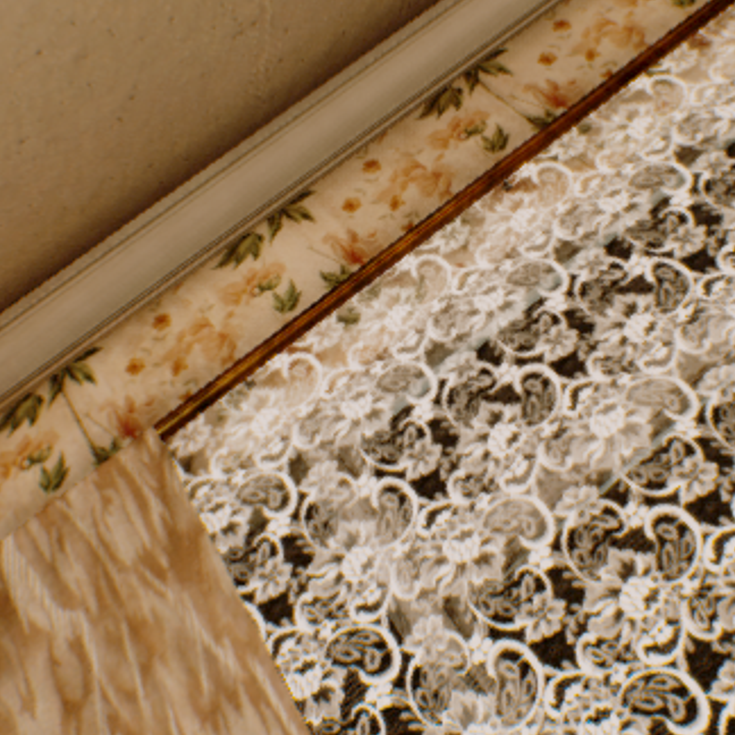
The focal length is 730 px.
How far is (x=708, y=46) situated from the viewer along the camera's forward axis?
2.08 meters

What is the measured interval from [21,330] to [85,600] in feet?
2.90

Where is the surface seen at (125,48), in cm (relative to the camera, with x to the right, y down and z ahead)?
(-64, -86, 190)

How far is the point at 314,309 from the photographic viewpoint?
78.8 inches

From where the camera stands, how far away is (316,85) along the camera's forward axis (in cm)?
232

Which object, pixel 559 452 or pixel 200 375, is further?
pixel 200 375

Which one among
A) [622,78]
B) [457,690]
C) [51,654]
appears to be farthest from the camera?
[622,78]

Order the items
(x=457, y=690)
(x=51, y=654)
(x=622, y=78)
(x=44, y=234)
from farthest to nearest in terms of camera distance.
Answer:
(x=44, y=234) → (x=622, y=78) → (x=51, y=654) → (x=457, y=690)

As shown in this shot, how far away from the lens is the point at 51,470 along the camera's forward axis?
219cm

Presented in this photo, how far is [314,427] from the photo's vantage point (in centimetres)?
206

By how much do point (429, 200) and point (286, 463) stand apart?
2.87ft

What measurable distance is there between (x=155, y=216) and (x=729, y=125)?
5.91 feet

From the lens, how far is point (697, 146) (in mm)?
2065

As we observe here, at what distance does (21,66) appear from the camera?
1.80 meters

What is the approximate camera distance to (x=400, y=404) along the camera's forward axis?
2101mm

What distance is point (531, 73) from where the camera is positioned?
2239mm

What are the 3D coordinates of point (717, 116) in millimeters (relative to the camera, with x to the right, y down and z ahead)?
(1067, -766, 2045)

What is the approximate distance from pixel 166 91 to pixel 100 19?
28 cm

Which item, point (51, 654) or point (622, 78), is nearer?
point (51, 654)

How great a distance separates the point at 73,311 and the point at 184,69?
0.82 m

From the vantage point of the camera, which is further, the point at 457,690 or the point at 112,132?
the point at 112,132

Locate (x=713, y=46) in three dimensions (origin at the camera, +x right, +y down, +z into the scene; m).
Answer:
(1.08, -1.01, 2.07)

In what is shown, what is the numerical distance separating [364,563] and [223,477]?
17.5 inches
